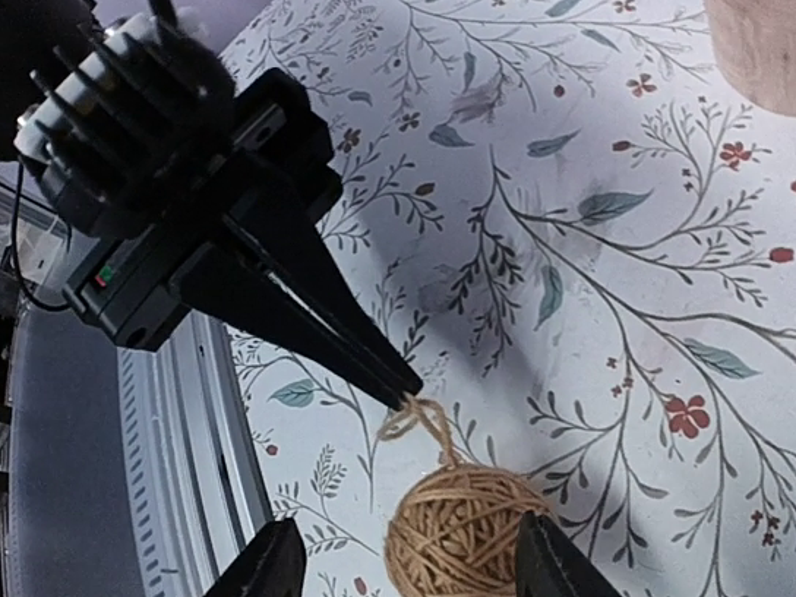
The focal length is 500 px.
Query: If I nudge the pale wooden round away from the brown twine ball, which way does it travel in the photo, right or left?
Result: right
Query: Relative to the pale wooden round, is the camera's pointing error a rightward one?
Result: no
